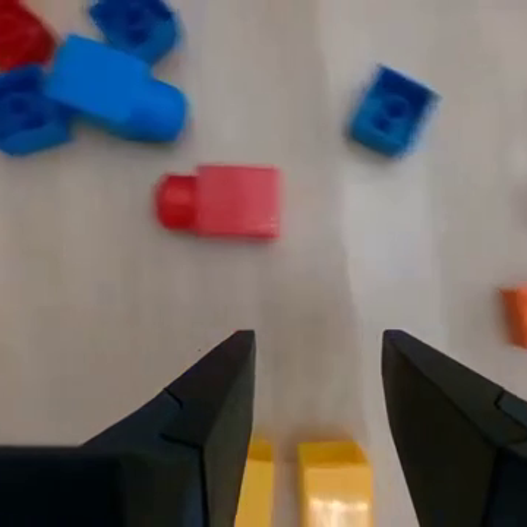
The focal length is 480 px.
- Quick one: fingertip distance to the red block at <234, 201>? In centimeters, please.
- 11.7 centimeters
